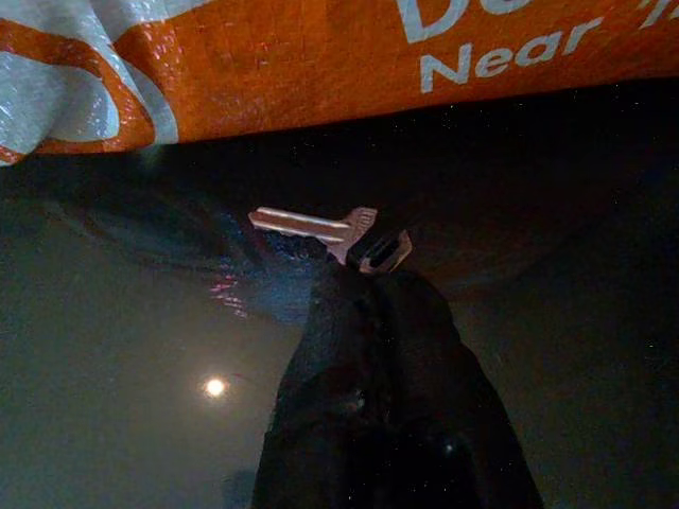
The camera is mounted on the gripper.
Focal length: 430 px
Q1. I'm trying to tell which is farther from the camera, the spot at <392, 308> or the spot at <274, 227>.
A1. The spot at <274, 227>

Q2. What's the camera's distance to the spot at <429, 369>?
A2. About 63 mm

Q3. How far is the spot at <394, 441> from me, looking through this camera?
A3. About 59 mm

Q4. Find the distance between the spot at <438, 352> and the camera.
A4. About 66 mm

